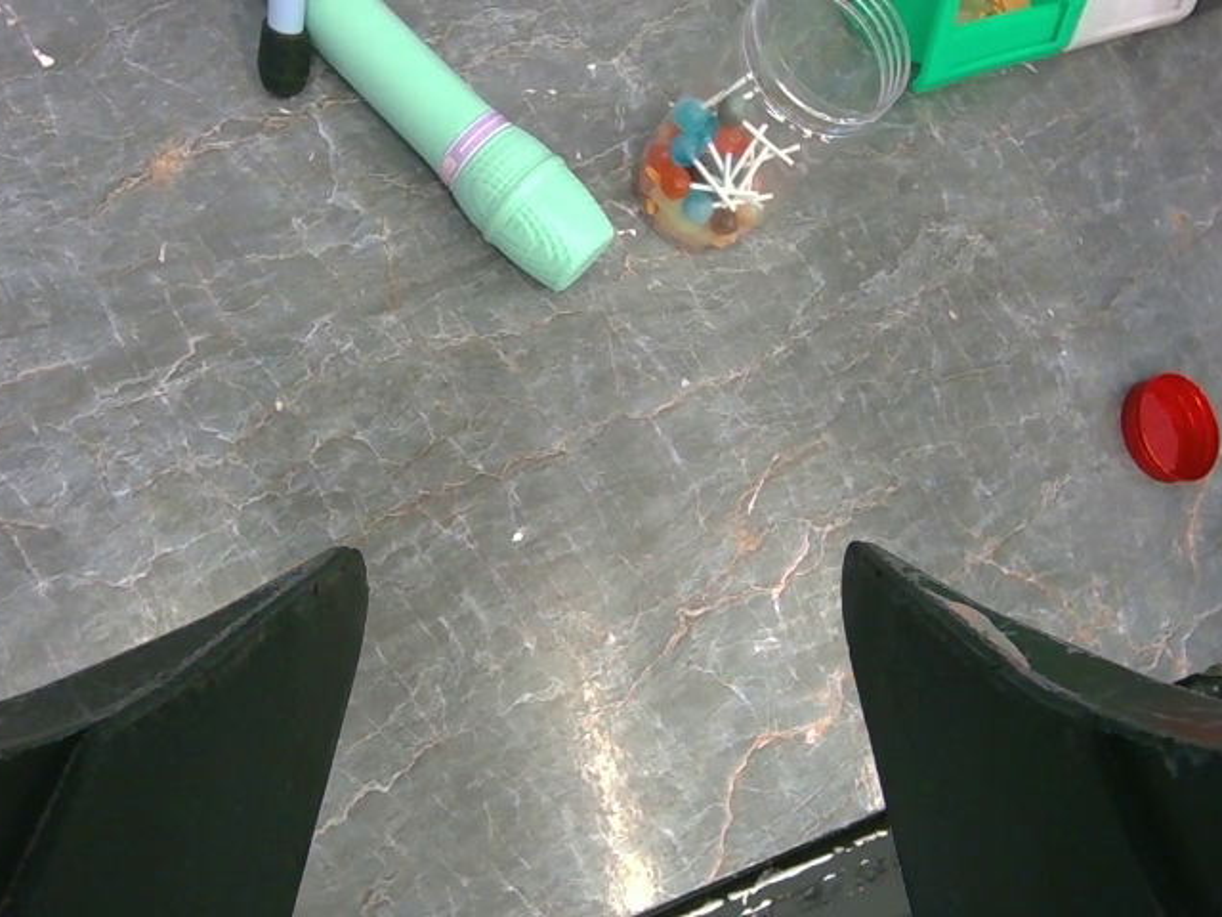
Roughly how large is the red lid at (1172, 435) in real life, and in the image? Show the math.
Real span ~ 6.3 cm
Edge pixels: (1150, 381), (1192, 481)
Apparent span = sqrt((1192 - 1150)**2 + (481 - 381)**2) = 108 px
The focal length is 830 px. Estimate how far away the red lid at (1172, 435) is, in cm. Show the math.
Depth = focal length * real span / apparent span = 830 * 6.3 / 108 = 48.4 cm
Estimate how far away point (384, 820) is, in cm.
30.5
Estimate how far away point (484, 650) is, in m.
0.329
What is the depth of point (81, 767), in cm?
6.9
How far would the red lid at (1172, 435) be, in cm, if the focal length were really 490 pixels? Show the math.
Depth = focal length * real span / apparent span = 490 * 6.3 / 108 = 28.6 cm
